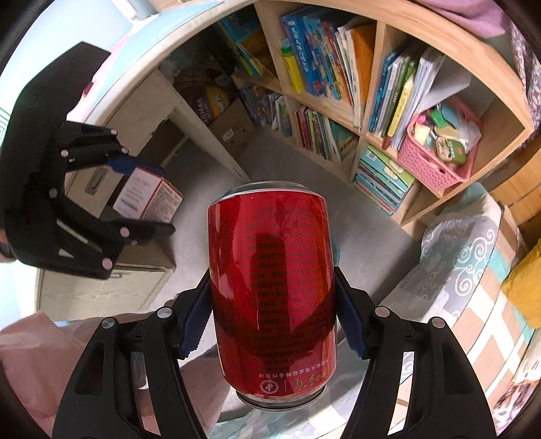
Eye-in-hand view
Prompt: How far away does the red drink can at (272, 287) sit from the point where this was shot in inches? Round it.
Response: Around 3 in

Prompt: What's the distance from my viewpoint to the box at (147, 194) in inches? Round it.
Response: Around 5 in

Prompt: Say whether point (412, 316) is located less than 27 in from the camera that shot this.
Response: Yes

